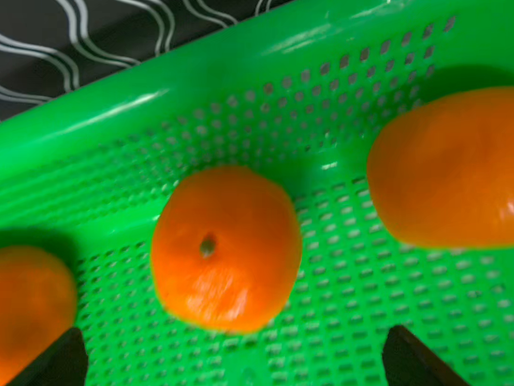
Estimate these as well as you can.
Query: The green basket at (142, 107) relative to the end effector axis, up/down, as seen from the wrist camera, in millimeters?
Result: up: 56
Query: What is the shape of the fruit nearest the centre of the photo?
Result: The fruit is roughly round.
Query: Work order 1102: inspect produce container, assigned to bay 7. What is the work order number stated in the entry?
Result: 1102
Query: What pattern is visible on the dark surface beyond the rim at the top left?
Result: The dark surface bears wavy white lines.
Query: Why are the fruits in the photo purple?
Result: They are orange, not purple.
